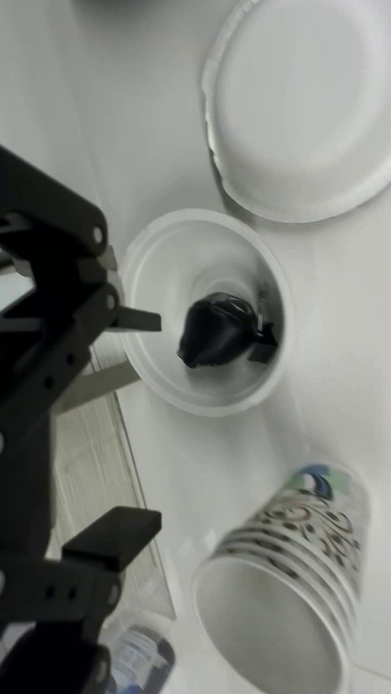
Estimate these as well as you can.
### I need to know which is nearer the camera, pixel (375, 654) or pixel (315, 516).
pixel (315, 516)

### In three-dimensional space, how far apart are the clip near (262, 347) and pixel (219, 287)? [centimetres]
6.5 cm

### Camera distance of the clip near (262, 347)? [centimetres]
29.8 cm

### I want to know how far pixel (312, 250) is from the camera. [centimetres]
28.4 cm

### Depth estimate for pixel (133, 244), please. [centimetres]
32.7 cm

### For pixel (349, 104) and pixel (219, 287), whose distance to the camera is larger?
pixel (219, 287)

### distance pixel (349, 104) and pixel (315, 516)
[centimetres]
24.1 cm

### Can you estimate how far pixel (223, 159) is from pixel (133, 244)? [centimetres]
9.8 cm

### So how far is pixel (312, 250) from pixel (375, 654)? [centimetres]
33.3 cm

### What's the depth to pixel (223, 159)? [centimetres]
27.5 cm

